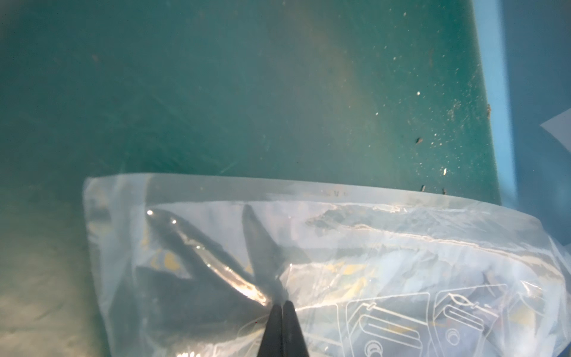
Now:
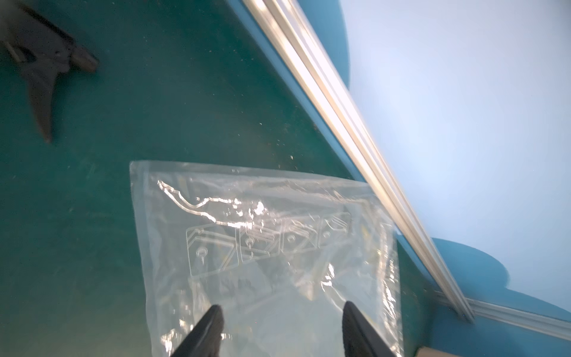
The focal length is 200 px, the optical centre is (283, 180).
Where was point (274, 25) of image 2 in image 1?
out of view
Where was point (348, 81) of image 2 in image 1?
out of view
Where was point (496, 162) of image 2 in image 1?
out of view
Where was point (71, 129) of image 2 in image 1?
out of view
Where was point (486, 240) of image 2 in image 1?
out of view
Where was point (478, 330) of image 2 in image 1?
out of view
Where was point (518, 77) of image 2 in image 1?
out of view
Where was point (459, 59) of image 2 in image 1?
out of view
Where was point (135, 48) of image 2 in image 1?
out of view
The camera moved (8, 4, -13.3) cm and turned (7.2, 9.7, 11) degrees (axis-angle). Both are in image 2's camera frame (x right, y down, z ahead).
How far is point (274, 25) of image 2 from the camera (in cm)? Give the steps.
In image 1: out of view, so can't triangulate
Depth by eye ≈ 20.7 cm
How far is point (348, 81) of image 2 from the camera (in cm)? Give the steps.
In image 1: out of view, so can't triangulate
Depth by eye ≈ 28.1 cm
